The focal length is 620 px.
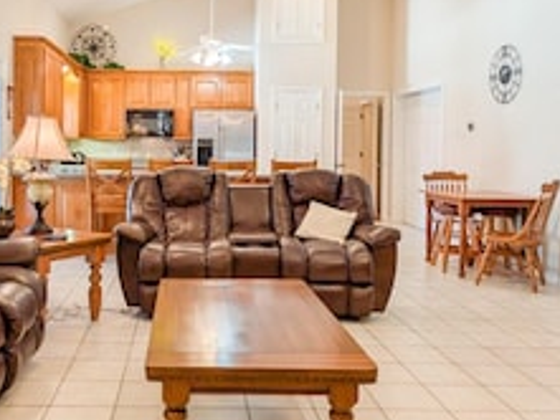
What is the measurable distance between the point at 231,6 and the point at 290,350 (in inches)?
312

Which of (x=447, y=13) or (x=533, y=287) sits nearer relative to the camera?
(x=533, y=287)

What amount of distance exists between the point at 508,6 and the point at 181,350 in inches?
217

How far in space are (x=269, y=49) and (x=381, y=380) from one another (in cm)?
587

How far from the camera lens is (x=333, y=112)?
8557mm

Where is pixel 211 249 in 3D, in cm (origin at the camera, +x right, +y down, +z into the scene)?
(-50, 25, 420)

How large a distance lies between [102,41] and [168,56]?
3.71 feet

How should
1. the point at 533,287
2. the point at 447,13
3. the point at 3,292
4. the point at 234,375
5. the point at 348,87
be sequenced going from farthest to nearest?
the point at 348,87 → the point at 447,13 → the point at 533,287 → the point at 3,292 → the point at 234,375

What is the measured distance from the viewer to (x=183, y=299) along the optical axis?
291 centimetres

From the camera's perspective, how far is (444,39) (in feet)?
25.4

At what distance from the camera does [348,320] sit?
4.47 m

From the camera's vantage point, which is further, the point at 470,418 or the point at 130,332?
the point at 130,332

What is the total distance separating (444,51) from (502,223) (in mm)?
2674

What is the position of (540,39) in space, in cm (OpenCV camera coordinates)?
(225, -156, 589)

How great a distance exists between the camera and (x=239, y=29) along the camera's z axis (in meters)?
9.28

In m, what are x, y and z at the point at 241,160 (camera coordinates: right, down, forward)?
(-0.59, -0.70, 8.43)

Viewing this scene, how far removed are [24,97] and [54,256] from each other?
3.16m

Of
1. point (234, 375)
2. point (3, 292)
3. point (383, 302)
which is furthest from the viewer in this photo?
point (383, 302)

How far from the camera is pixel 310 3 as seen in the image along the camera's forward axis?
832cm

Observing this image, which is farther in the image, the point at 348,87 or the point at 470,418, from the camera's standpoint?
the point at 348,87

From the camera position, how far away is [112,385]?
2991 mm

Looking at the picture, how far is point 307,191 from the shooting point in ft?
16.0

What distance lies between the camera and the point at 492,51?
671 centimetres
